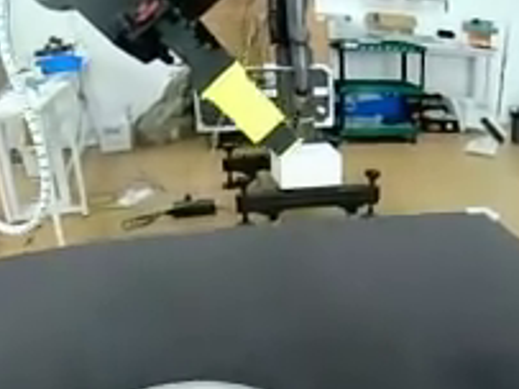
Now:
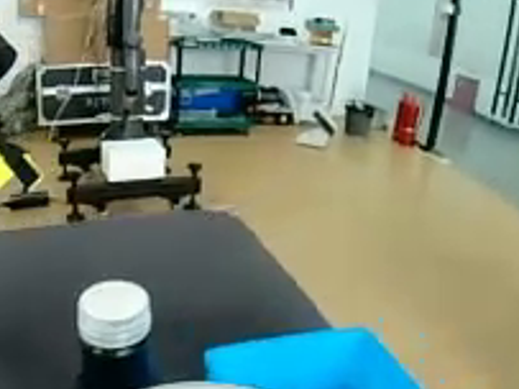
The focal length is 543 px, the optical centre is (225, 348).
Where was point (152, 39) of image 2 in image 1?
[315, 39]
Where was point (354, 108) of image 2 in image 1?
out of view
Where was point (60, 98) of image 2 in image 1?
hidden
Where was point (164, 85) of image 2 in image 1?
[327, 90]
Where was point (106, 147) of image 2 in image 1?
[275, 152]
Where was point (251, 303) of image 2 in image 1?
out of view
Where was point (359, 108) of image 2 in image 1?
out of view
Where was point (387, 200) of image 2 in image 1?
out of view
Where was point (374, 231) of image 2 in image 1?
out of view
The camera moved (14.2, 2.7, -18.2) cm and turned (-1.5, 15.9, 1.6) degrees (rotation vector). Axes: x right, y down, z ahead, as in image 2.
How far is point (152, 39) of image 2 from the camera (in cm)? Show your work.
Match in image 1: (315, 39)
Lens distortion: too large to triangulate
Estimated depth ≈ 327.5 cm
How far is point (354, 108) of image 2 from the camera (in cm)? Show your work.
Match in image 1: out of view, so can't triangulate
Estimated depth ≈ 426.6 cm
